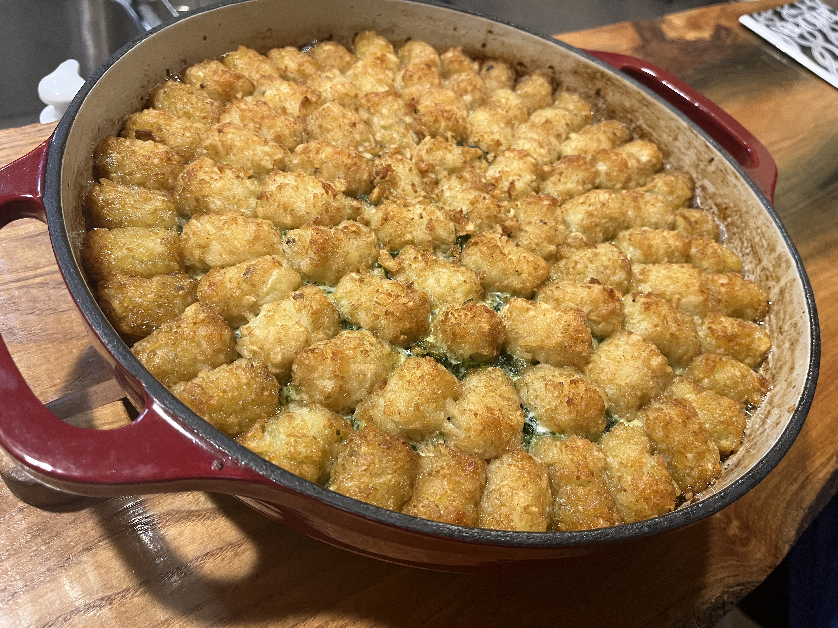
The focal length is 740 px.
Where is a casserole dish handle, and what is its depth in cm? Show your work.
Position in the image: (701, 117)
Opposite edges: (586, 50), (775, 174)
Apparent span = sqrt((775 - 586)**2 + (174 - 50)**2) = 226 px
True span ~ 9.8 cm
Depth = focal length * true span / apparent span = 740 * 9.8 / 226 = 32.1 cm
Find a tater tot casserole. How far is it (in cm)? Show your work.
Position in the image: (429, 282)
Opposite edges: (97, 167), (761, 398)
Apparent span = sqrt((761 - 97)**2 + (398 - 167)**2) = 703 px
True span ~ 22.6 cm
Depth = focal length * true span / apparent span = 740 * 22.6 / 703 = 23.8 cm
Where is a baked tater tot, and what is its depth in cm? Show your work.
Position in the image: (300, 440)
Opposite edges: (238, 437), (348, 440)
Apparent span = sqrt((348 - 238)**2 + (440 - 437)**2) = 110 px
True span ~ 3.0 cm
Depth = focal length * true span / apparent span = 740 * 3.0 / 110 = 20.2 cm
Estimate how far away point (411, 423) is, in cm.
20.7
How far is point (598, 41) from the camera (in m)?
0.44
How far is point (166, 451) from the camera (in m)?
0.17
